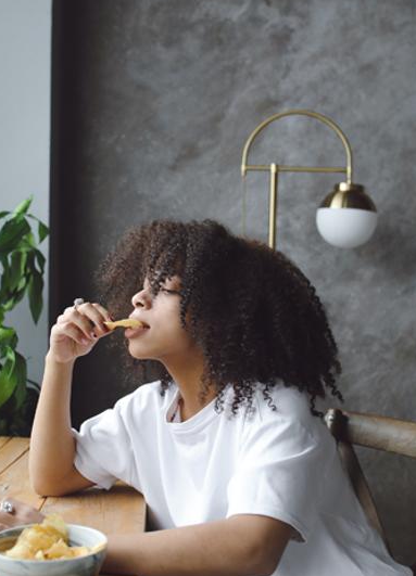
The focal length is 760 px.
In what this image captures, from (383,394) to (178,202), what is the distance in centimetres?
103

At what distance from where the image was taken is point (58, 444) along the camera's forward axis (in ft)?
4.44

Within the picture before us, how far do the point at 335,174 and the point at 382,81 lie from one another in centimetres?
38

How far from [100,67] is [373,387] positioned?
1.52 m

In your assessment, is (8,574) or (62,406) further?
(62,406)

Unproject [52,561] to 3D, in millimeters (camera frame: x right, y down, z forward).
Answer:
(-170, 299, 831)

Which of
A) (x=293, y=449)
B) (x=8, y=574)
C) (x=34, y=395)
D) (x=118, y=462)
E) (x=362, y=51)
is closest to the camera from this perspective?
(x=8, y=574)

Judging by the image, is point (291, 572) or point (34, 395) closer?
point (291, 572)

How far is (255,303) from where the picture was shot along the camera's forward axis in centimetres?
130

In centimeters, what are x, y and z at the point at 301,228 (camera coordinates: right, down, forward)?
(34, -22, 279)

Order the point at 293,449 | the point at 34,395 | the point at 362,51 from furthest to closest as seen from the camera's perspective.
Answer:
the point at 362,51 → the point at 34,395 → the point at 293,449

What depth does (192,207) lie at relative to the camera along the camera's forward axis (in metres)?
2.76

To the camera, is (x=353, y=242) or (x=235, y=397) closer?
(x=235, y=397)

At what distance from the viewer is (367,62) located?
2.78 metres

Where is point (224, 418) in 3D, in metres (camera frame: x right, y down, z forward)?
(0.03, 0.22, 1.27)

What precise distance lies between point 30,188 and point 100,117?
416mm

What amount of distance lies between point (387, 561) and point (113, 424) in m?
0.53

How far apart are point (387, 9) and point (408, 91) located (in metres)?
0.31

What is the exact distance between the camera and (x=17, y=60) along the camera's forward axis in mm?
2442

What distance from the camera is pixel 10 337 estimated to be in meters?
2.14

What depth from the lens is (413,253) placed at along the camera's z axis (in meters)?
2.82

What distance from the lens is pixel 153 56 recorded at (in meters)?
2.71

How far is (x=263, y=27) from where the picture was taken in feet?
9.01
